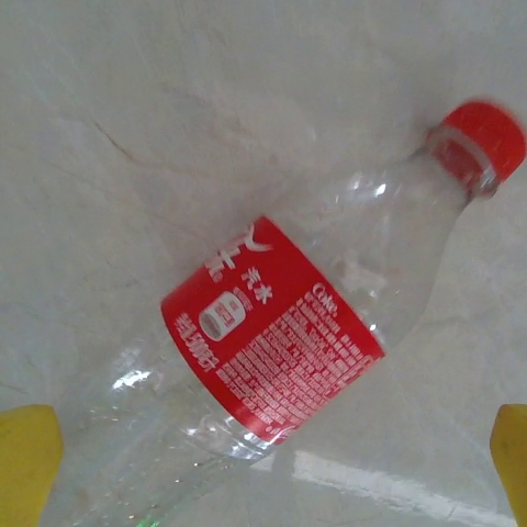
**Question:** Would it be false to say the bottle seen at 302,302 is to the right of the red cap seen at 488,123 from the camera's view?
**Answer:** Yes.

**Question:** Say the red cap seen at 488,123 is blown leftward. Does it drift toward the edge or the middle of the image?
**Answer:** The middle.

